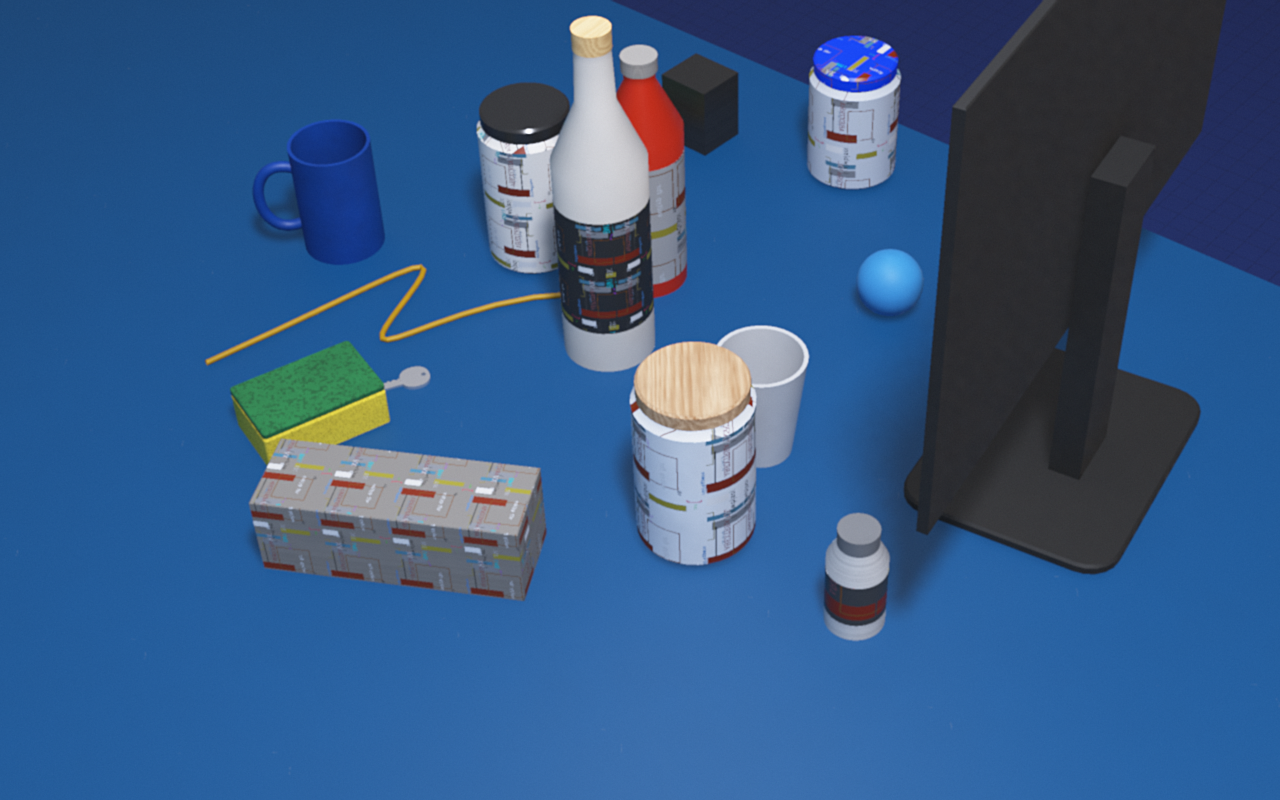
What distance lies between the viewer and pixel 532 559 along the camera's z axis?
140.1 cm

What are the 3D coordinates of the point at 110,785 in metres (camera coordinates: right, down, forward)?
(-0.353, 0.257, 1.281)

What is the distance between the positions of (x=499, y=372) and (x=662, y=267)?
0.168m

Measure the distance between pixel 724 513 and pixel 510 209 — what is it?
390 mm

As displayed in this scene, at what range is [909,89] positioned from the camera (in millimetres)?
3106

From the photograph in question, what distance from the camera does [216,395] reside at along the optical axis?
157.3 centimetres

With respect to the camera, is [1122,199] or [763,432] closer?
[1122,199]

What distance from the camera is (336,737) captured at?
1.304 m

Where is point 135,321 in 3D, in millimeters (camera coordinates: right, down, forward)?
(-433, -67, 1648)

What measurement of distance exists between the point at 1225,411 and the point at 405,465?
2.113 ft

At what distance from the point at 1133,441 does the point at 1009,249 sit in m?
0.366

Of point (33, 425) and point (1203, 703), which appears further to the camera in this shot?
point (33, 425)

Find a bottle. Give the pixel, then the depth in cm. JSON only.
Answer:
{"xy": [856, 579], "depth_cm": 131.1}

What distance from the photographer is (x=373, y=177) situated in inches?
65.79

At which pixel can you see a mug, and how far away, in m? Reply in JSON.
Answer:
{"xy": [330, 192], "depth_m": 1.645}

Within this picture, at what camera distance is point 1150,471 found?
1453 millimetres

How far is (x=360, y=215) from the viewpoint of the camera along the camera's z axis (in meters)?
1.672

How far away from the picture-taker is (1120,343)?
1416mm

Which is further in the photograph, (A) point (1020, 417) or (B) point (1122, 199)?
(A) point (1020, 417)
